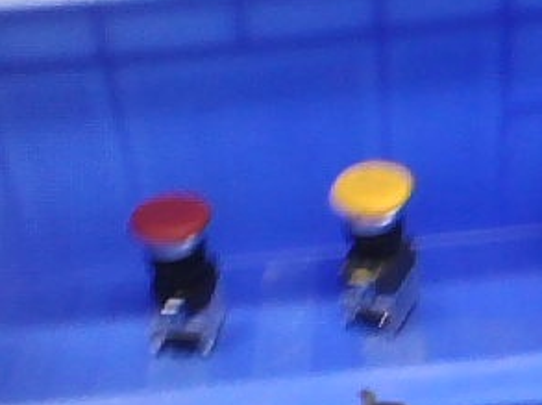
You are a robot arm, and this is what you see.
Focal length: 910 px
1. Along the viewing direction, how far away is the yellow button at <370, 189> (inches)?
16.9 inches.
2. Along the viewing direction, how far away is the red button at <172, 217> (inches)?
16.9 inches.
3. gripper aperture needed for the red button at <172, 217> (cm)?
3.7 centimetres.
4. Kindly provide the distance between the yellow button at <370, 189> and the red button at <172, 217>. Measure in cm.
9.4 centimetres.
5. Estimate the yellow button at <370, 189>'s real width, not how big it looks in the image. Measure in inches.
1.5 inches.
